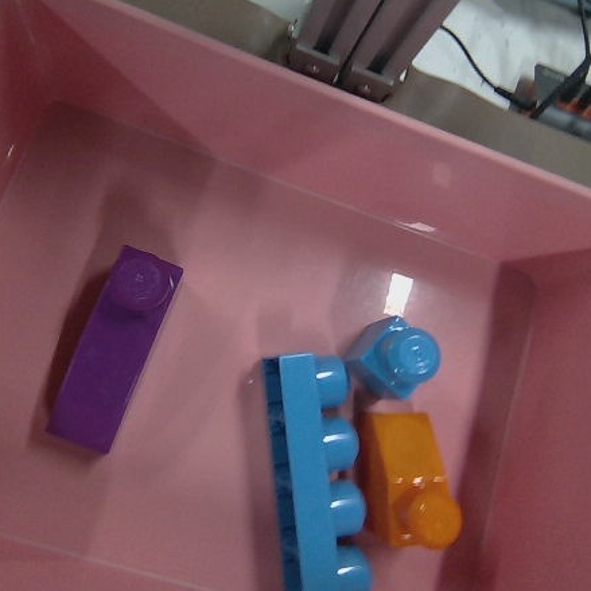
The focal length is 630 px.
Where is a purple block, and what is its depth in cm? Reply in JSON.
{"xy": [132, 304], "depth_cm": 29.0}
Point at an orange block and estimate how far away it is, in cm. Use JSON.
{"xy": [413, 509], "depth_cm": 28.7}
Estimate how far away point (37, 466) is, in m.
0.32
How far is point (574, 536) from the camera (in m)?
0.29
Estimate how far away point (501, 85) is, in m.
0.53
